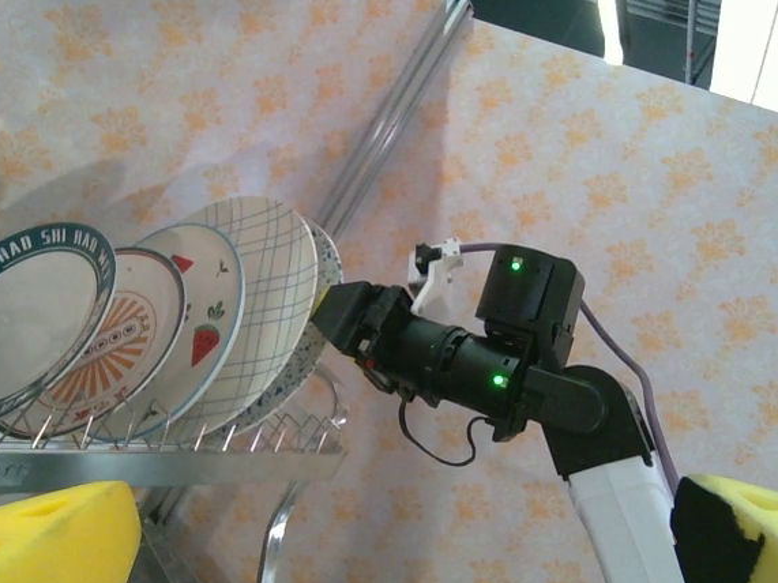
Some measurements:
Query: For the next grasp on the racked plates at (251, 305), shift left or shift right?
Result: left
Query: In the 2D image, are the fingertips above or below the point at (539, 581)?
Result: above
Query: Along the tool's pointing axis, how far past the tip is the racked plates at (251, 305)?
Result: ~0.359 metres
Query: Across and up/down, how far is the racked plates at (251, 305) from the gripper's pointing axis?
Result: left: 0.140 metres, down: 0.136 metres
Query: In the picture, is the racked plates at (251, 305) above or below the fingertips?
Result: above
